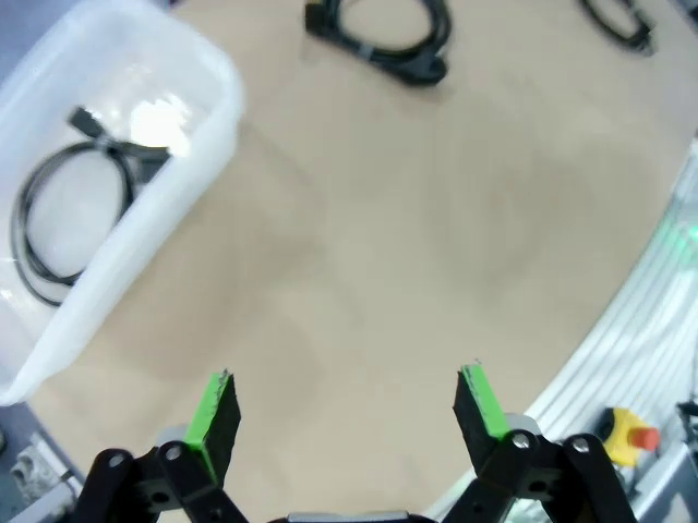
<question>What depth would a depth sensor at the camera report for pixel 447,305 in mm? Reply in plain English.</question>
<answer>The distance from the camera to pixel 447,305 is 362 mm.</answer>
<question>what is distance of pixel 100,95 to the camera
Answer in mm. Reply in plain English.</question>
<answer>In this image, the depth of pixel 100,95 is roughly 333 mm.</answer>
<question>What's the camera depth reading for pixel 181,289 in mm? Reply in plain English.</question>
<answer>From where the picture was taken, pixel 181,289 is about 342 mm away.</answer>
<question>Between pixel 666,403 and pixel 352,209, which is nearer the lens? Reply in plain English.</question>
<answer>When pixel 352,209 and pixel 666,403 are compared by distance to the camera, the closer is pixel 352,209.</answer>
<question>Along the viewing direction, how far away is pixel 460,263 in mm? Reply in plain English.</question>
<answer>From where the picture was taken, pixel 460,263 is about 366 mm away.</answer>
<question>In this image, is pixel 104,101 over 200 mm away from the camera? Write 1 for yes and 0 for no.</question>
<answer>1</answer>
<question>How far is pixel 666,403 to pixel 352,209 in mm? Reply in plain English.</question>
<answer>Going straight from pixel 666,403 to pixel 352,209 covers 694 mm.</answer>
